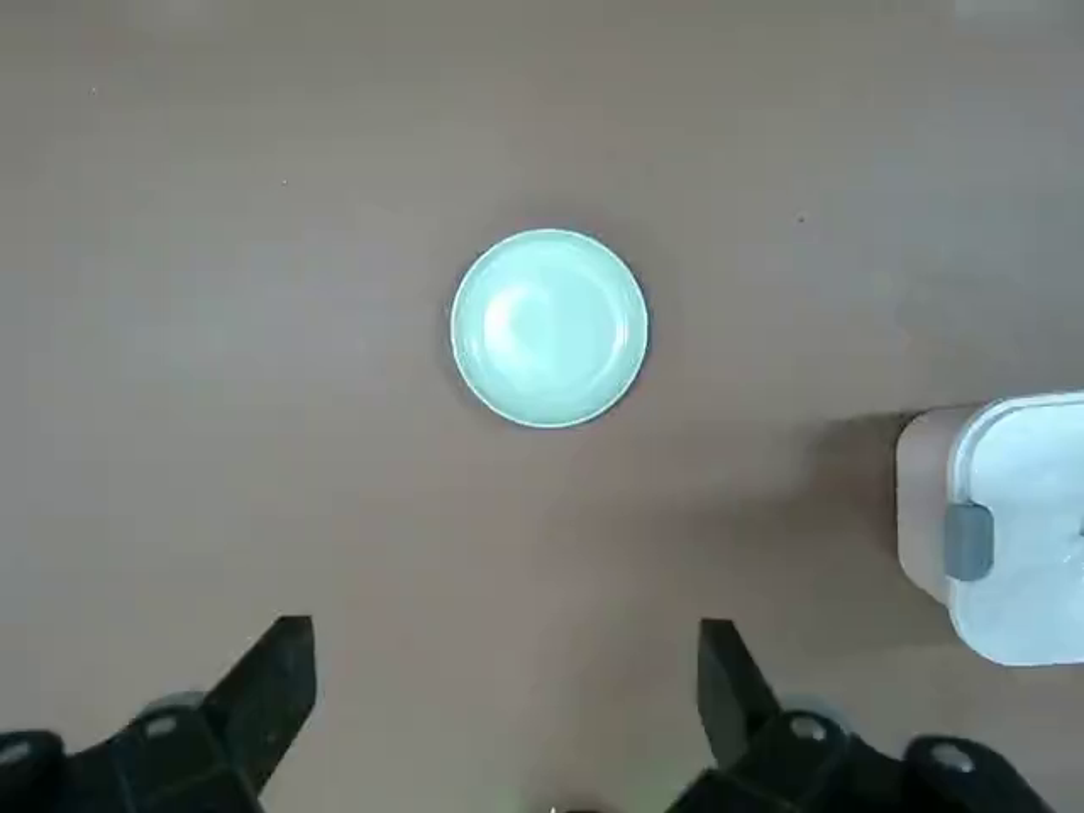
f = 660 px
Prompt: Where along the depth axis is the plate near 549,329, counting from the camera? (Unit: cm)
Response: 67.7 cm

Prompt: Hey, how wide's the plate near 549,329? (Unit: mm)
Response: 203 mm

